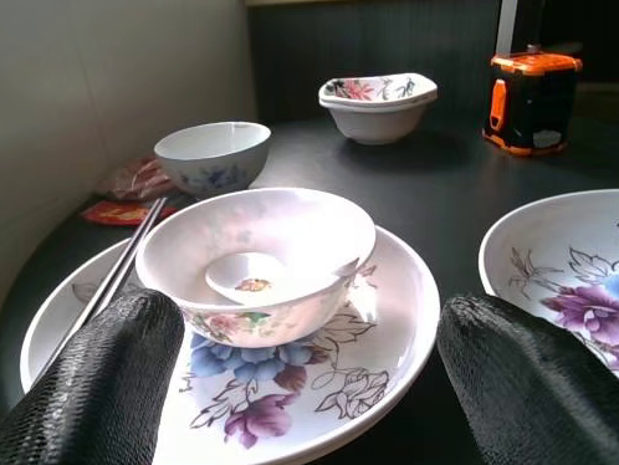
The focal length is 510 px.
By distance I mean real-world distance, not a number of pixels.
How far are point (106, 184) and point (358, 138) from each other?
0.280 meters

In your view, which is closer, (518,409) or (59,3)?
(518,409)

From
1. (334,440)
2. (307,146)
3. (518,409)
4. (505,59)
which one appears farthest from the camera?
(307,146)

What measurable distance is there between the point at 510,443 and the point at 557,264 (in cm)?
27.7

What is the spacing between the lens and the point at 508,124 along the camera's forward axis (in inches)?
20.96

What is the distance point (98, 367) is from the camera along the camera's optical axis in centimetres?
6.9

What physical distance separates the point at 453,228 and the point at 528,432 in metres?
0.335

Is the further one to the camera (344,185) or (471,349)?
(344,185)

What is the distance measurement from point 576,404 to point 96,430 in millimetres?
61

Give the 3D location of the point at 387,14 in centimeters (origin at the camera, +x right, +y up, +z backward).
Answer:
(10.3, 29.2, -70.1)

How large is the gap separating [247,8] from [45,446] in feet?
2.682

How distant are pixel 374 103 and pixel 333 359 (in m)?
0.338

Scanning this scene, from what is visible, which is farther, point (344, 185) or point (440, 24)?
point (440, 24)

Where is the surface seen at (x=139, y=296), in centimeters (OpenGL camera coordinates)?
(-3.0, -1.1, -8.8)

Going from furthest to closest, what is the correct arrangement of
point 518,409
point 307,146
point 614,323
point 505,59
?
point 307,146, point 505,59, point 614,323, point 518,409

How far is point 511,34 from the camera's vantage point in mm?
655

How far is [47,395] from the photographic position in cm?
6.2

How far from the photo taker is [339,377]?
0.251 meters

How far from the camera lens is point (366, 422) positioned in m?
0.191

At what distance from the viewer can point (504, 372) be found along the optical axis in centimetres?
8.1

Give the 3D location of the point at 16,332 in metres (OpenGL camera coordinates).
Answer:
(-0.191, -0.065, -0.316)

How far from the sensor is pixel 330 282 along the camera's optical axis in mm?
234

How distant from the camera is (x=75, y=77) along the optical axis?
1.639 ft
